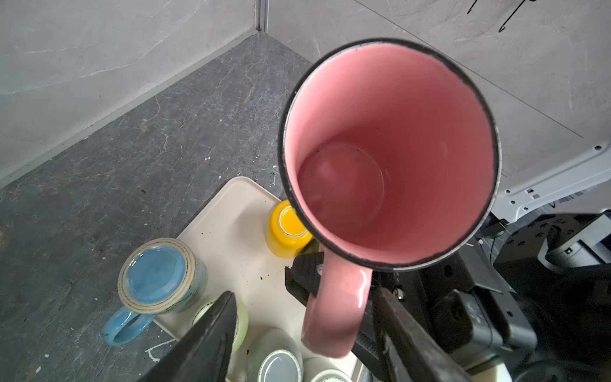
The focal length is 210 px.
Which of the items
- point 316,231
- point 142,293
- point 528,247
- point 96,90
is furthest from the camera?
point 96,90

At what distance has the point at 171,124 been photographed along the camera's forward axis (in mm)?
497

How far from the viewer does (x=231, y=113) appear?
0.55 meters

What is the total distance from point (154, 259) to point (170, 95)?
0.42 m

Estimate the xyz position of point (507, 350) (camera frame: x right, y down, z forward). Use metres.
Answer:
(0.085, 0.067, 0.090)

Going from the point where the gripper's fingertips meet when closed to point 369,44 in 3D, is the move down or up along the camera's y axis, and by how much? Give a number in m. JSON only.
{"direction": "up", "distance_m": 0.100}

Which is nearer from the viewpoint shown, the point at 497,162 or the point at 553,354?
the point at 497,162

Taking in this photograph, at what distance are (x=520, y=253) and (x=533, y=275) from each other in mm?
17

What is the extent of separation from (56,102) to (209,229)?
0.36m

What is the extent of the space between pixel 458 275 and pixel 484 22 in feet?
2.06

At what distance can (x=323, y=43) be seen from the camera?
0.71 meters

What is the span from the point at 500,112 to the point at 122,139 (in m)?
0.93

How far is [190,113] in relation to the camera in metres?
0.52

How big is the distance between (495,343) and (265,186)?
16.83 inches

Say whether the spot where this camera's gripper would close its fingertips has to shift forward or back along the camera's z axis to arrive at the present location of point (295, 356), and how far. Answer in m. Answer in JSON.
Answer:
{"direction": "forward", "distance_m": 0.176}

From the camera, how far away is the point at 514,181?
1.178 feet

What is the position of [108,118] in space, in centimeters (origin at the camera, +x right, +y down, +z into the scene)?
(-43.3, -12.8, 46.9)

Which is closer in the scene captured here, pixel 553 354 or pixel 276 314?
pixel 553 354

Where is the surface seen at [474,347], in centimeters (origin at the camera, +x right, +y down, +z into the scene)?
(7.2, 6.6, 9.1)

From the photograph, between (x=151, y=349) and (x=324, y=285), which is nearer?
(x=324, y=285)

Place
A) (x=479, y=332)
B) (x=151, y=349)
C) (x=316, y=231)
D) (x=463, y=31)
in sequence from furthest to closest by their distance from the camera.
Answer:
(x=463, y=31), (x=151, y=349), (x=479, y=332), (x=316, y=231)

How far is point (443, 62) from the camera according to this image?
0.09 m

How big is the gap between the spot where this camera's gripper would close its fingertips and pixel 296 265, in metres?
0.04

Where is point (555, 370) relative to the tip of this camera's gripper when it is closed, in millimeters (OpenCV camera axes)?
(132, 43, 19)

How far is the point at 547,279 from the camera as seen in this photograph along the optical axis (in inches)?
6.08

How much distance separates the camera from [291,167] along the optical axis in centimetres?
8.0

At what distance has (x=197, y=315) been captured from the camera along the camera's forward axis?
0.30m
